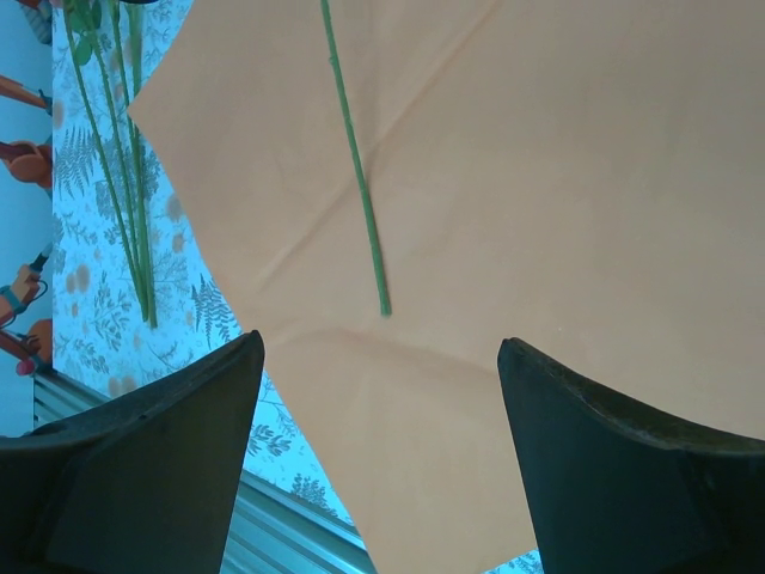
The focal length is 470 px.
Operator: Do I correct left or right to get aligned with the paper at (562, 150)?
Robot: right
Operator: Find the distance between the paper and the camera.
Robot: 270 mm
